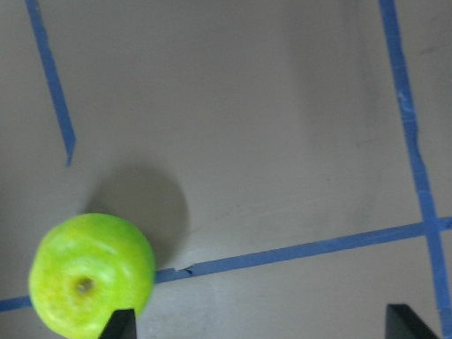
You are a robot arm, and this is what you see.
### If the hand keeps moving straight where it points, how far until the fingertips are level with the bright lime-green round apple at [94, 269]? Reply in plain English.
11.2 cm.

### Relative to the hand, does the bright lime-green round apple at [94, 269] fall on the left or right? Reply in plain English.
Left, as far as I can tell.

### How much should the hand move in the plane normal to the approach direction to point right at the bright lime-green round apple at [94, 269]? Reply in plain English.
Move 10.2 cm to the left and 2.3 cm down.

